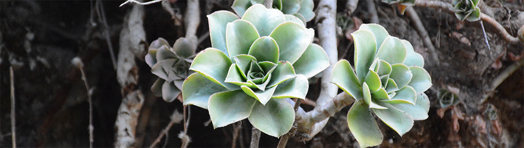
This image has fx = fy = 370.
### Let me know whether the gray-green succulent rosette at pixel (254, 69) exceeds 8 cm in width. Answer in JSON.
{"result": true}

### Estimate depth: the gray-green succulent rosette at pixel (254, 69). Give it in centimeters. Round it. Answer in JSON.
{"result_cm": 39}

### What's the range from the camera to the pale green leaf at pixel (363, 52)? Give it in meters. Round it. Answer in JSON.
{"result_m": 0.40}

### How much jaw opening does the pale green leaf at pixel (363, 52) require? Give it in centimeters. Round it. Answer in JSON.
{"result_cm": 2}

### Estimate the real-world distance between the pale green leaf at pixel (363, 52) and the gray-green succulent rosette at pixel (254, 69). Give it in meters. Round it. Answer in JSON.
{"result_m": 0.12}

